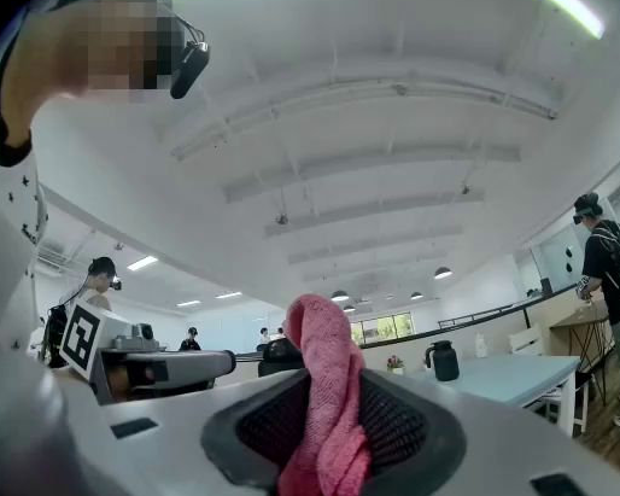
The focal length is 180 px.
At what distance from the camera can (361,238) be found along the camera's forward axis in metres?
4.907

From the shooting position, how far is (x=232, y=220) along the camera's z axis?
358.8 centimetres

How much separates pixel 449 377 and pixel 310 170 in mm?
2976

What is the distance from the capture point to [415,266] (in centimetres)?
585.5

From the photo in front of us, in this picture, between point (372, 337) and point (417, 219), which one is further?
point (372, 337)

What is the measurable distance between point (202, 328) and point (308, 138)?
21.549 ft

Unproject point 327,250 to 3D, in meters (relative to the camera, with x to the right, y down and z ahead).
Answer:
(0.491, 0.064, 5.182)

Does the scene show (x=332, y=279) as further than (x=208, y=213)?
Yes

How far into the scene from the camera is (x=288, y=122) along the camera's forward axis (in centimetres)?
216.1

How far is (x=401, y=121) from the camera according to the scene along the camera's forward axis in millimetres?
2112

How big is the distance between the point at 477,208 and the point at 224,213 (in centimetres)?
597.8

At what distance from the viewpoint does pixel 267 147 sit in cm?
245.0

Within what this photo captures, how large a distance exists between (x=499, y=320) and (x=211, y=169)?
380.6 centimetres

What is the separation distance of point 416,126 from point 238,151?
8.214ft

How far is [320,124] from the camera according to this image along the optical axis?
7.282 feet

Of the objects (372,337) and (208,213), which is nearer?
(208,213)

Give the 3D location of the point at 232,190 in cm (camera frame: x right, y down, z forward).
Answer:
(-131.6, -99.0, 302.8)

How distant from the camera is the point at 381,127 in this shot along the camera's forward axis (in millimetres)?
2227

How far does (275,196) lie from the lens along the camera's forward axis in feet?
10.754

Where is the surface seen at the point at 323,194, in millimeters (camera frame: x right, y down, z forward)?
(251, -1028, 3507)

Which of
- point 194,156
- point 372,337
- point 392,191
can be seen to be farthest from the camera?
point 372,337

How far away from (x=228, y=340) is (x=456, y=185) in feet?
24.867

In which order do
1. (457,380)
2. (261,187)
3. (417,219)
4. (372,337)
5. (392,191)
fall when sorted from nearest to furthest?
(457,380)
(261,187)
(392,191)
(417,219)
(372,337)
